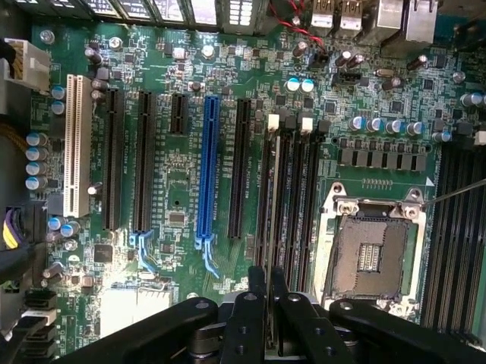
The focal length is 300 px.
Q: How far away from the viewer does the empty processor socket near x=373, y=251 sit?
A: In camera coordinates, the empty processor socket near x=373, y=251 has a depth of 20.8 centimeters.
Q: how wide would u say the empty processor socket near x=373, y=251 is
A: The width across the empty processor socket near x=373, y=251 works out to 5.0 centimeters.
